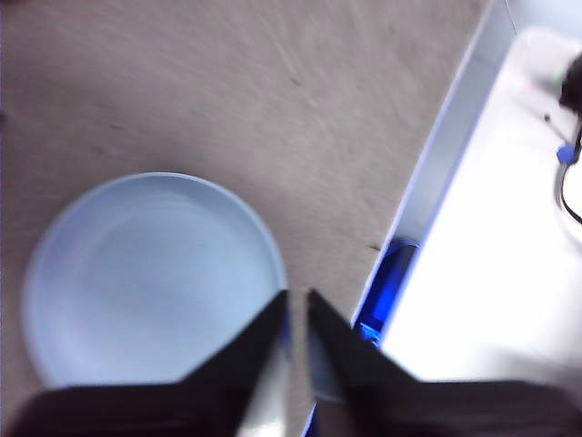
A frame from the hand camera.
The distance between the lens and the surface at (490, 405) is 5.3 cm.
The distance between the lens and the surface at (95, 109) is 37.0 cm.
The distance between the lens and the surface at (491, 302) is 33.7 cm.
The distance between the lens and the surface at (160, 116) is 36.8 cm.
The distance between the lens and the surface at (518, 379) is 32.7 cm.
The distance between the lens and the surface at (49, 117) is 36.9 cm.
